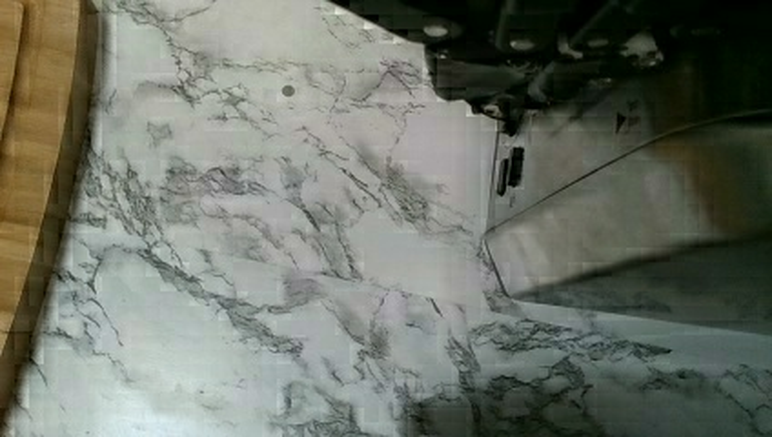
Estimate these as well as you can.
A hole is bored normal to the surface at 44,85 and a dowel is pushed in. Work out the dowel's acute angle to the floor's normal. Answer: 0°
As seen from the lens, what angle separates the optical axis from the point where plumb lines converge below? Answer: 12°
